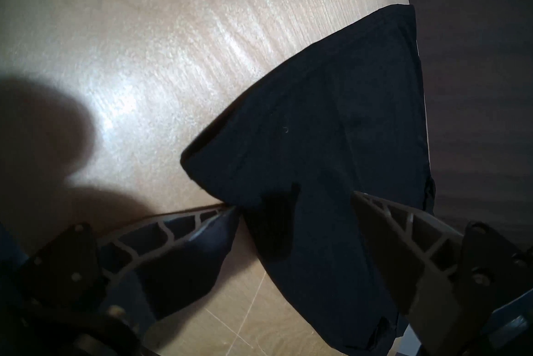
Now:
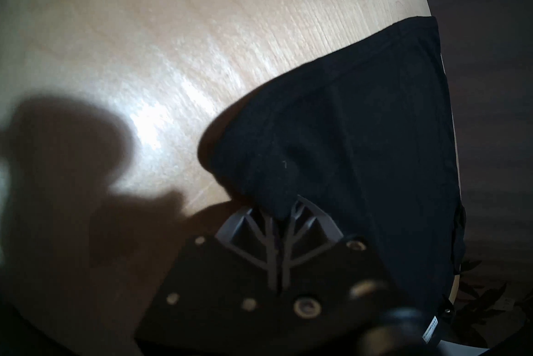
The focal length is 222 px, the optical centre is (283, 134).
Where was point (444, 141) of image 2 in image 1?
[416, 117]
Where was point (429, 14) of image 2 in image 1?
[407, 2]
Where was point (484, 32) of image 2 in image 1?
[456, 21]
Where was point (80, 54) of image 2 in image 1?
[153, 8]
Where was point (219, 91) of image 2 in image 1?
[256, 53]
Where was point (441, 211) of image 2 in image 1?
[413, 178]
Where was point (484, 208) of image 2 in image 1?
[450, 185]
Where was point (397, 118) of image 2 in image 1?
[380, 91]
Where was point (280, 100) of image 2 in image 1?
[299, 65]
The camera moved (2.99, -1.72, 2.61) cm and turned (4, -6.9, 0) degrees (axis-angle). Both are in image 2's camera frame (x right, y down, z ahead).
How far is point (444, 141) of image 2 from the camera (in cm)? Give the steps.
In image 1: (416, 117)
Lens distortion: too large to triangulate
Estimated depth ≈ 34.9 cm
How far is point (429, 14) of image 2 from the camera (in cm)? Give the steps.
In image 1: (407, 2)
Lens distortion: too large to triangulate
Estimated depth ≈ 37.0 cm
